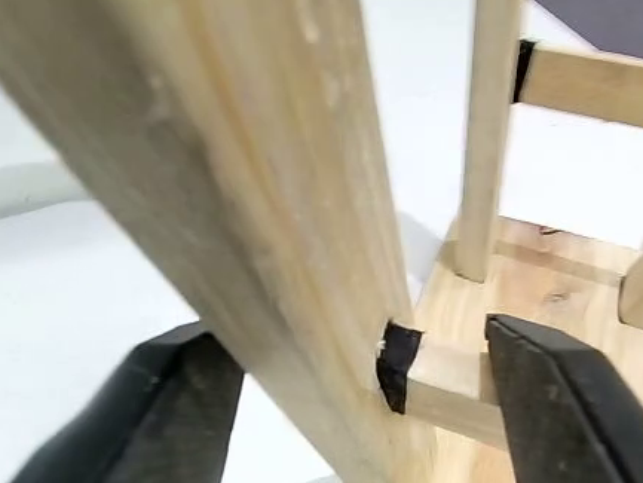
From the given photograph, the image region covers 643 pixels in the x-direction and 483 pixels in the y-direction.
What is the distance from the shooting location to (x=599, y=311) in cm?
23.3

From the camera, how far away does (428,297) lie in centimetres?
24.3

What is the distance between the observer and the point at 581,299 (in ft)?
0.782

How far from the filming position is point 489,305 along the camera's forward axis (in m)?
0.237

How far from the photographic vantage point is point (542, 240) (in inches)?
10.80
